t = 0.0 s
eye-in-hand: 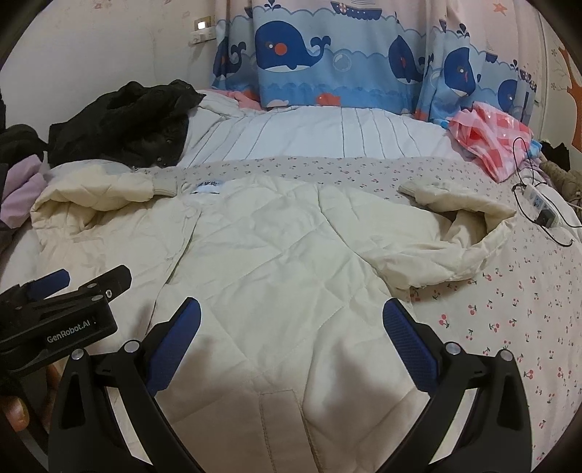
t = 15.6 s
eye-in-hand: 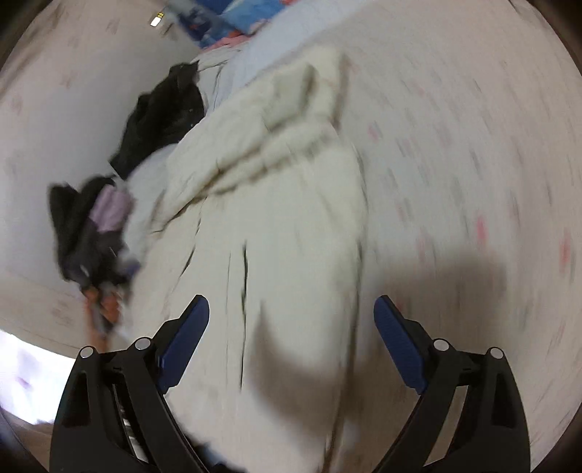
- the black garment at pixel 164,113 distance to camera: 648 mm
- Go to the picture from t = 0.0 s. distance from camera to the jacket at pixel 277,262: 238 mm
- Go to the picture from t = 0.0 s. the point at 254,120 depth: 664 mm
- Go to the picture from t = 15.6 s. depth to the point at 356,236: 168 mm
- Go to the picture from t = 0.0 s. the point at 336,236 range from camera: 266 mm
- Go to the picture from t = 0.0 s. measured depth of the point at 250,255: 250 mm
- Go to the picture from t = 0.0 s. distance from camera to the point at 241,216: 317 mm
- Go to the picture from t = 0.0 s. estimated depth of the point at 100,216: 330 mm
